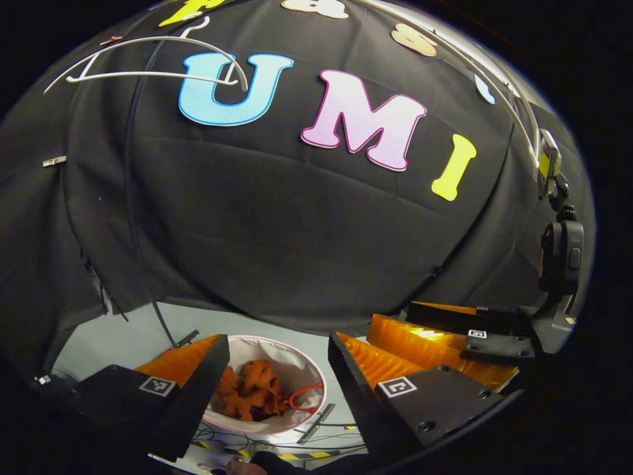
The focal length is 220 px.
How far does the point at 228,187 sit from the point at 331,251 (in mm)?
416

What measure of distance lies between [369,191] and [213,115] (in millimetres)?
520

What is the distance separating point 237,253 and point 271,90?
0.61 m

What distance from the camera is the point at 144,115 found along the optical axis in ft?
1.24

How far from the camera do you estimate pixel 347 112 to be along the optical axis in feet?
1.57

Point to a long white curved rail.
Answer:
(515, 113)

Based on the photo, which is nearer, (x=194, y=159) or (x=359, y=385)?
(x=359, y=385)

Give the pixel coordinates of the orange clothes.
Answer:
(253,398)

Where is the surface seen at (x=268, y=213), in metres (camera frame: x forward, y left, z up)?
(0.628, 0.145, 0.084)

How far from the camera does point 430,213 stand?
69.9 cm

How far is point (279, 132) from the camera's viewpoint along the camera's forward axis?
49.8 cm

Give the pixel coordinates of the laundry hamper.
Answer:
(313, 386)

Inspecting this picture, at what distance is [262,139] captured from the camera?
19.73 inches

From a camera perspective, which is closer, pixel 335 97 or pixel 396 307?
pixel 335 97

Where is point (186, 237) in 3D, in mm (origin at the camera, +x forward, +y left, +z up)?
(653, 465, 0)

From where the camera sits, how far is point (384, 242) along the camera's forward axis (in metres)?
0.74

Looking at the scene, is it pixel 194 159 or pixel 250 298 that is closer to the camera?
pixel 194 159

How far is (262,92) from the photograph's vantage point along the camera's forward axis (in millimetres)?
415

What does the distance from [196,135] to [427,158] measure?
28.05 inches

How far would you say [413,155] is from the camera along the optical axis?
568 mm
